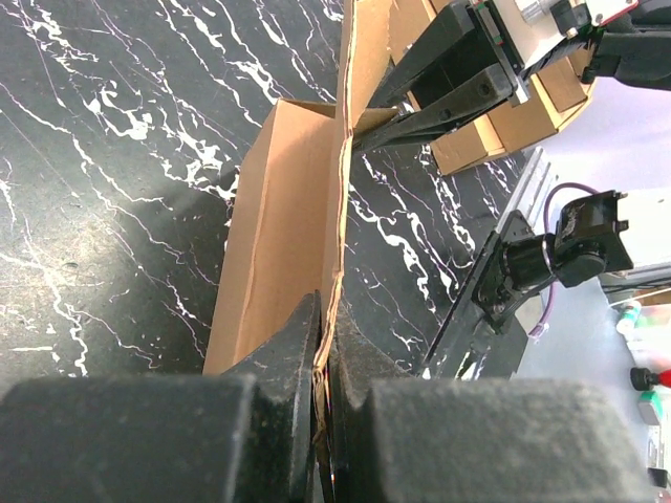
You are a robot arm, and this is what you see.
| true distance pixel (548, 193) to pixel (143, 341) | 69 centimetres |
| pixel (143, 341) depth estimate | 26 centimetres |
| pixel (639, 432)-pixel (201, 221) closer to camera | pixel (201, 221) |
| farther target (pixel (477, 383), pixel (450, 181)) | pixel (450, 181) |
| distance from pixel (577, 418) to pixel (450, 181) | 52 centimetres |
